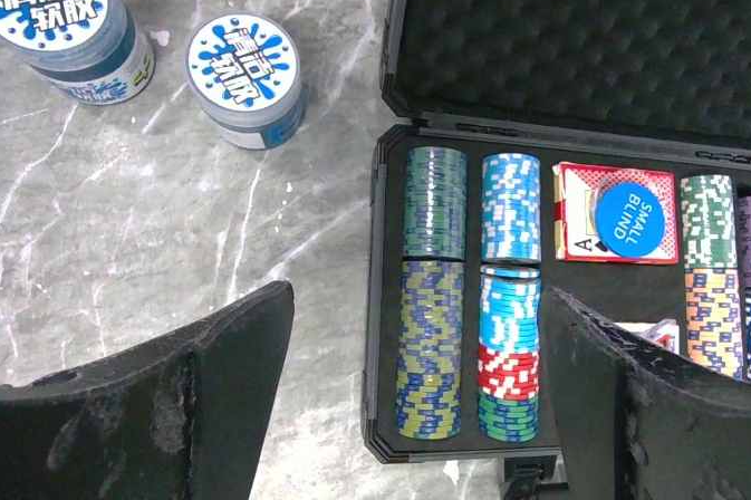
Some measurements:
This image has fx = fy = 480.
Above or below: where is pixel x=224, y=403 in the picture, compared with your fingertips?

below

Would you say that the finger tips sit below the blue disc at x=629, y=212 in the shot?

yes

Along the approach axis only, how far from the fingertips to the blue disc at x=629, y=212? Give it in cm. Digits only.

13.2

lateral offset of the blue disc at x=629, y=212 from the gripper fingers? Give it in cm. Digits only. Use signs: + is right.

13.5

